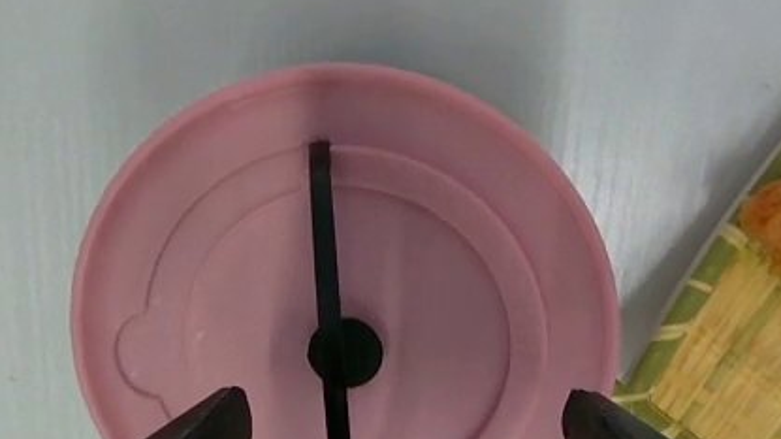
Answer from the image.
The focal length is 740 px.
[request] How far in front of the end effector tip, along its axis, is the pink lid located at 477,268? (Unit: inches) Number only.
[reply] 1.3
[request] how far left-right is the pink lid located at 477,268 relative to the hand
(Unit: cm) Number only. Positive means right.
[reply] 1.4
